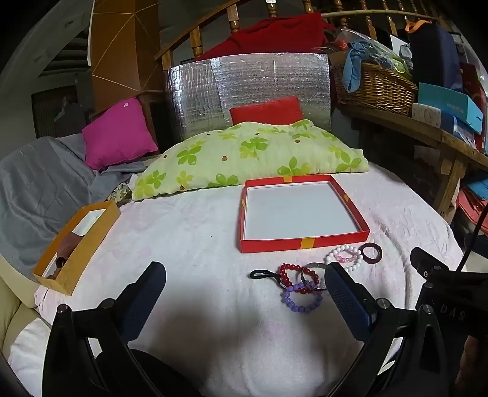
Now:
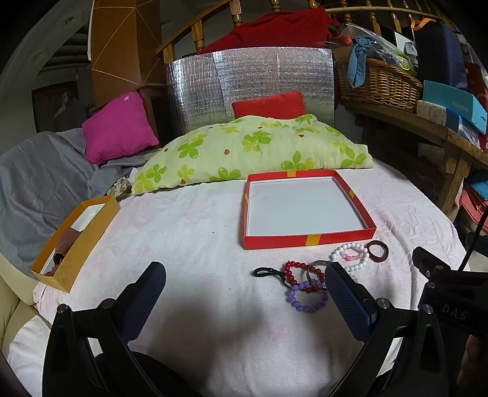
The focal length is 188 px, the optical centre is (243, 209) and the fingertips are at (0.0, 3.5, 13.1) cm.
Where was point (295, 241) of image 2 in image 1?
[290, 244]
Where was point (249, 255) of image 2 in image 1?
[247, 258]
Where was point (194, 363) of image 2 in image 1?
[194, 362]
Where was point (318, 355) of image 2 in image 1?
[314, 354]
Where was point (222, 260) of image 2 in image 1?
[221, 263]
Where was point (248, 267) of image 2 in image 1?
[246, 269]
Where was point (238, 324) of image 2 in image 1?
[236, 324]
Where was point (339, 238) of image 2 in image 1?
[333, 241]
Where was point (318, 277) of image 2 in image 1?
[312, 279]
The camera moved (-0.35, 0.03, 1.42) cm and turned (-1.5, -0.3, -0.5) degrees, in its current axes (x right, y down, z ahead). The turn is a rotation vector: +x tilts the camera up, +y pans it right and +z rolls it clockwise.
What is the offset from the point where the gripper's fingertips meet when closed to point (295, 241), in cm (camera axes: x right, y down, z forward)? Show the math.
Same point in image 1: (290, 244)
Lens distortion: small
Corrected for the turn = (290, 244) rotated by (1.5, 0.3, 0.5) degrees = (291, 239)
Disparity in x = 291 - 295 = -4 px, too small to triangulate
Depth ≈ 33.1 cm
Right of the camera ≈ 9.5 cm
Down from the camera ≈ 5.8 cm
From the fingertips = (right, down, depth) - fingertips = (9.5, 5.8, 33.1) - (0.0, 3.5, 13.1) = (9.5, 2.3, 20.0) cm
Between the fingers? no
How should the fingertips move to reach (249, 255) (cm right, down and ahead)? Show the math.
Same point in image 1: (247, 258)
Lens distortion: small
Corrected for the turn = (247, 258) rotated by (1.5, 0.3, 0.5) degrees = (248, 253)
Disparity in y = 253 - 255 = -2 px, too small to triangulate
Depth ≈ 33.7 cm
Right of the camera = (x - centre x) · depth / focal length = (249 - 243) · 33.7 / 188 = 1.1 cm
Down from the camera = (y - centre y) · depth / focal length = (255 - 209) · 33.7 / 188 = 8.2 cm
From the fingertips = (right, down, depth) - fingertips = (1.1, 8.2, 33.7) - (0.0, 3.5, 13.1) = (1.1, 4.7, 20.6) cm
Between the fingers? no
